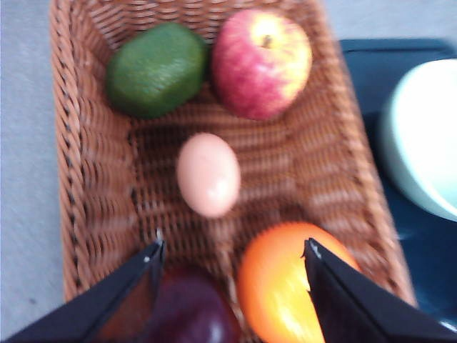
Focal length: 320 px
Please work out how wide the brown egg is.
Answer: 4.4cm.
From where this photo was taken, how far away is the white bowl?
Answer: 30.9cm.
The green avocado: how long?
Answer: 7.9cm.
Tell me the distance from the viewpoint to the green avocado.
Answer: 21.5cm.
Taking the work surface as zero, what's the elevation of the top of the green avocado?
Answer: 6.7cm.
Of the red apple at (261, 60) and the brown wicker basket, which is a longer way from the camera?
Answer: The brown wicker basket.
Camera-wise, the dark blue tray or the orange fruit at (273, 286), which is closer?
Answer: The orange fruit.
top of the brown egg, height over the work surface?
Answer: 5.1cm.
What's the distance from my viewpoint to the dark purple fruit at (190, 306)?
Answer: 17.3cm.
